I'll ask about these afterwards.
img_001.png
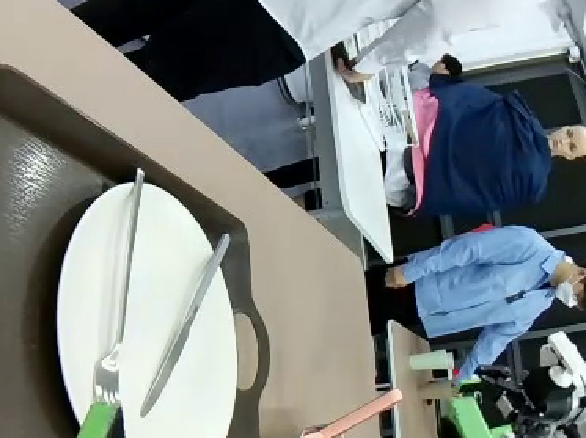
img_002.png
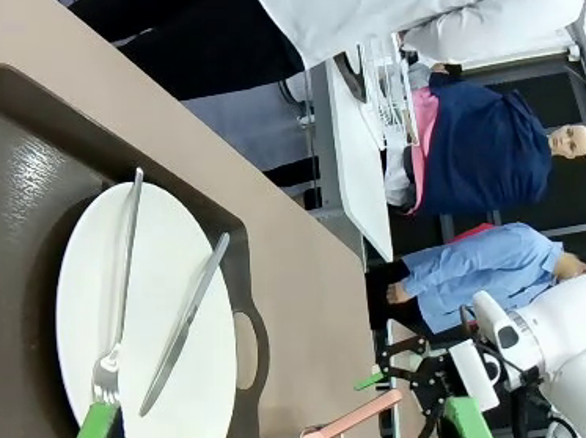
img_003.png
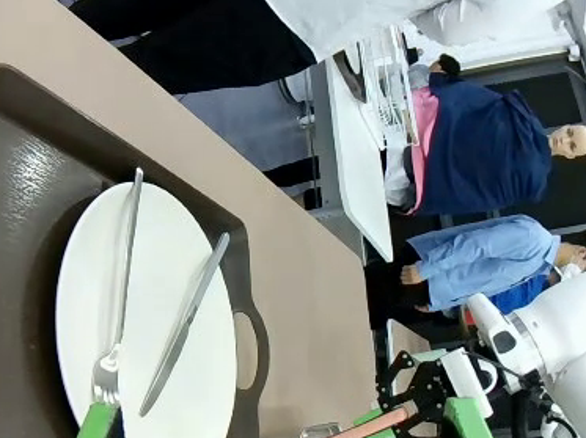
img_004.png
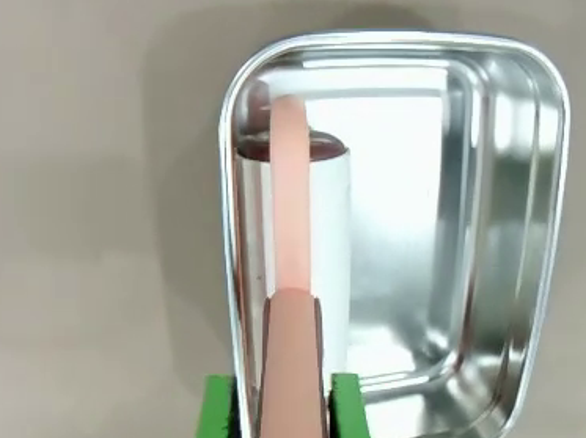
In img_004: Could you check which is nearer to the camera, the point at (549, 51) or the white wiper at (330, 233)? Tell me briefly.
Going with the white wiper at (330, 233).

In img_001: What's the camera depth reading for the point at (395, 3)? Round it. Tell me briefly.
Roughly 105 centimeters.

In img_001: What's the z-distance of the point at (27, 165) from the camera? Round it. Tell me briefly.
Estimated at 37 centimeters.

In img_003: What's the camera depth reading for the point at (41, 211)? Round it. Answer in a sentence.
That's 37 centimeters.

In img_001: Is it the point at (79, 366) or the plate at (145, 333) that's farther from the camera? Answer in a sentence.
It's the plate at (145, 333).

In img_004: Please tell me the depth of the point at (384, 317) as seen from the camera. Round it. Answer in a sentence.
It's about 27 centimeters away.

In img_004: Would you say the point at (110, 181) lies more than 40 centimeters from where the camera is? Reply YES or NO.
NO

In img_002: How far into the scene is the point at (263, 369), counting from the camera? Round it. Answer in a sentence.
That's 63 centimeters.

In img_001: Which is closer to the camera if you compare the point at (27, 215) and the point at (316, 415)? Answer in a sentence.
That would be the point at (27, 215).

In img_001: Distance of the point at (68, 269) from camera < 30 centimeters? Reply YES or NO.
NO

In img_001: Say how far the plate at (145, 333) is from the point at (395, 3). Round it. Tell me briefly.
About 86 centimeters apart.

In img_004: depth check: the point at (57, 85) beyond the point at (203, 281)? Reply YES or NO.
NO

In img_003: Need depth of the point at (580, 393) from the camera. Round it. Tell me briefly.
Roughly 58 centimeters from the viewpoint.

